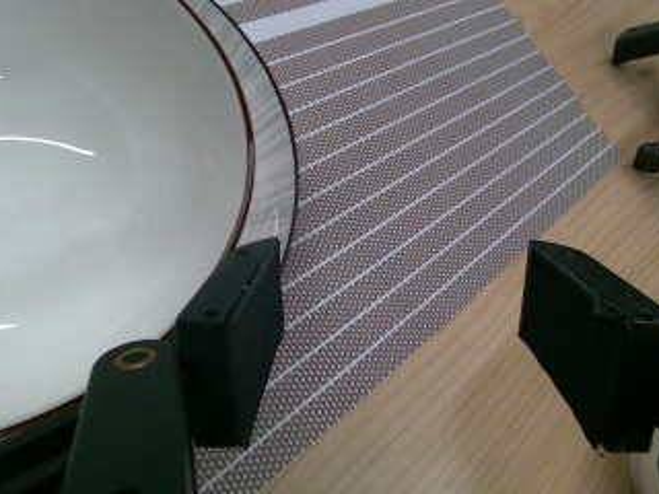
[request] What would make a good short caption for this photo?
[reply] Gripper at the table
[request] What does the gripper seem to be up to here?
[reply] It seems to be grasping or reaching for the rim of a dish, with one jaw over the dish's edge and the other out to the side.
[request] is the placemat @ (443, 134) more distant from the lens than the point @ (60, 206)
Reply YES or NO.
[reply] YES
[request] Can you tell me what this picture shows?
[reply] A close view of black gripper jaws beside a white dish with a dark brown rim, resting on a grey striped woven mat on a light wood surface.
